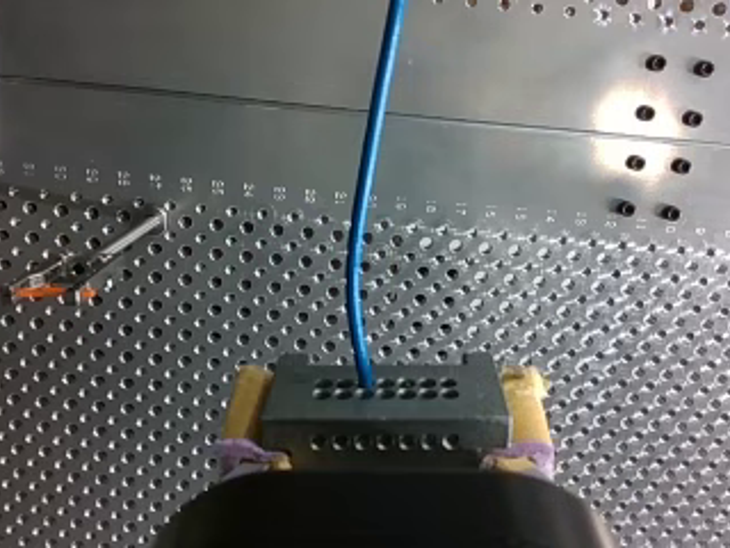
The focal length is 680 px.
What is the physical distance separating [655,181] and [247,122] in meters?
0.265

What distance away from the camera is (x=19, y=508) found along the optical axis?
518 mm

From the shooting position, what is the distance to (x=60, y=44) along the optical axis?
0.425 m

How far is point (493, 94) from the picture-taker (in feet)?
1.412

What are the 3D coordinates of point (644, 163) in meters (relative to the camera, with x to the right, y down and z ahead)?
(0.178, -0.070, 0.438)

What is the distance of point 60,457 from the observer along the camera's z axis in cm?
50.5

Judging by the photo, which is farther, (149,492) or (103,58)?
(149,492)

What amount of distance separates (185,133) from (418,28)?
0.158 m

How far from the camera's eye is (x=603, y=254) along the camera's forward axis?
46.1 centimetres

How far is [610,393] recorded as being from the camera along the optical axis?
1.603ft

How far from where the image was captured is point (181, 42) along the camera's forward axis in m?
0.424

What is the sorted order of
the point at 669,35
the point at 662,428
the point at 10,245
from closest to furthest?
the point at 669,35
the point at 10,245
the point at 662,428

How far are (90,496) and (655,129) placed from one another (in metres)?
0.473

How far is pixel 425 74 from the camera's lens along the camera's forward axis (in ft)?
1.402

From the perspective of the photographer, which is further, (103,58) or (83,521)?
(83,521)

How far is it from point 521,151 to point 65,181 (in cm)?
29.3

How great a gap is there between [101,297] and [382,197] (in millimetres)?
204

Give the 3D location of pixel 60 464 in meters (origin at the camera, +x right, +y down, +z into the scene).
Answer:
(-0.225, 0.141, 0.510)

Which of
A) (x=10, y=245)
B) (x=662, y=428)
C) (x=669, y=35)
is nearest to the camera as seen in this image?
(x=669, y=35)

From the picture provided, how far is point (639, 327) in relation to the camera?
0.474 m

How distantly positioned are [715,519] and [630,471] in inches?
3.20

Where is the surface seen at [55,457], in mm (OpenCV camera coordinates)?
(-226, 134, 505)
